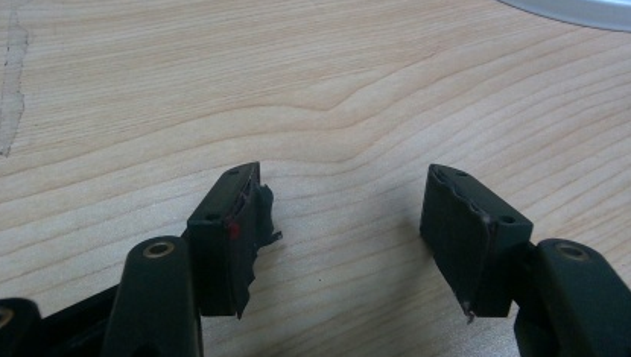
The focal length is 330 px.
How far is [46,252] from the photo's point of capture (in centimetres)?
10.5

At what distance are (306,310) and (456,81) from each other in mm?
110

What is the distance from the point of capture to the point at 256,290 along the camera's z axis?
0.336 feet

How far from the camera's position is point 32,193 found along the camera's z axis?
0.11 metres

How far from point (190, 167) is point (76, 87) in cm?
6.6

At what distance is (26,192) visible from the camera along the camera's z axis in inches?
4.49

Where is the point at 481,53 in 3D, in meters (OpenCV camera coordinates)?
(0.073, -0.055, 0.146)

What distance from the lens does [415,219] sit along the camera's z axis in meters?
0.11

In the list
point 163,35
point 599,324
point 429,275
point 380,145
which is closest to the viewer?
point 599,324

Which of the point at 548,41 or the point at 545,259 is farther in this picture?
the point at 548,41

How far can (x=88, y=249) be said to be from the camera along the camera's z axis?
4.16 inches

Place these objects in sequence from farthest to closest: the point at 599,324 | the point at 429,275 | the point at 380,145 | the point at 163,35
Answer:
the point at 163,35, the point at 380,145, the point at 429,275, the point at 599,324

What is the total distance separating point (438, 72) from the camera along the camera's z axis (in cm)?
14.1

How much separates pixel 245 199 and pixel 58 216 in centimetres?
7.7

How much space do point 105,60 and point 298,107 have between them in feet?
0.29

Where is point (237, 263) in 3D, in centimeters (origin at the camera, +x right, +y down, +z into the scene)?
(-1.8, 1.9, 7.4)

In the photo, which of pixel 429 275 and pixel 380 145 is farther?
pixel 380 145

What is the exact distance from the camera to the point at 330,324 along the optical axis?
9.8cm

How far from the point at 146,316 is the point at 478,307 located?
6.9 centimetres

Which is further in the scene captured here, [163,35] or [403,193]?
[163,35]

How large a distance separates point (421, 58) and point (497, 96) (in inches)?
1.38

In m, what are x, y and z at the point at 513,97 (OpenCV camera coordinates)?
(0.081, -0.033, 0.135)

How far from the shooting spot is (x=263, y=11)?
156 millimetres
